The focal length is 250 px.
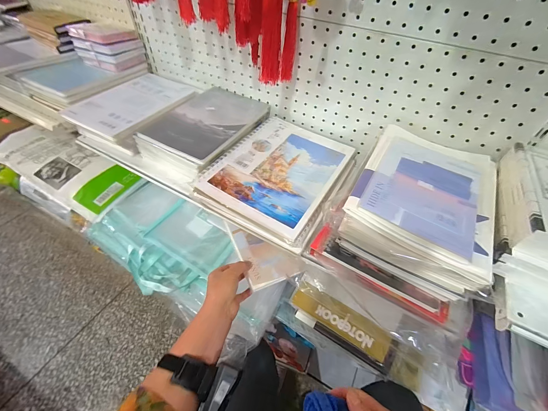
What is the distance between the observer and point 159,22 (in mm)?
625

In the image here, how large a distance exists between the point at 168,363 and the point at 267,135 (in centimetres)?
45.4

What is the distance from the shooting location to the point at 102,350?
0.966 meters

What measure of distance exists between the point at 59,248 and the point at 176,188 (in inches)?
45.23

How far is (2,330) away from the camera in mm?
979

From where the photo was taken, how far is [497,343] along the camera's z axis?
1.489ft

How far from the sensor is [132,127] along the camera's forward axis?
1.745 feet

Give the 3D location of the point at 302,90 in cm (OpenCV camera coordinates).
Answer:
(6.4, -25.4, 55.7)

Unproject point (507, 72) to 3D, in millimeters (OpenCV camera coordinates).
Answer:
(343, -195, 368)

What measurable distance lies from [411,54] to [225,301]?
508 millimetres

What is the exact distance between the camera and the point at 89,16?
0.716m

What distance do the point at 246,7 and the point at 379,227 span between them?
1.339 ft

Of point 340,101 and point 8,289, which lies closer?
point 340,101

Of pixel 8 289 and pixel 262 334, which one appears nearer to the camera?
pixel 262 334

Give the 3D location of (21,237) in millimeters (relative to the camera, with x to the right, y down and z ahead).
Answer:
(-1263, 162, 1253)

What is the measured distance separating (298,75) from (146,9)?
16.89 inches

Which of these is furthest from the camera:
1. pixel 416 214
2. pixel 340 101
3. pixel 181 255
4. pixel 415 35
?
pixel 181 255

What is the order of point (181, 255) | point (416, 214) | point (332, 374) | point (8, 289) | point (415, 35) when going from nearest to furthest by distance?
point (416, 214), point (415, 35), point (181, 255), point (332, 374), point (8, 289)

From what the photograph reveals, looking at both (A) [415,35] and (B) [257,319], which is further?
(B) [257,319]

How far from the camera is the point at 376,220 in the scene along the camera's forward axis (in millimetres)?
327

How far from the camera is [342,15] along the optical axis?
0.425 meters

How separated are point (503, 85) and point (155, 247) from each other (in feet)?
2.412

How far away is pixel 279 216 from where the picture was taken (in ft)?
1.397
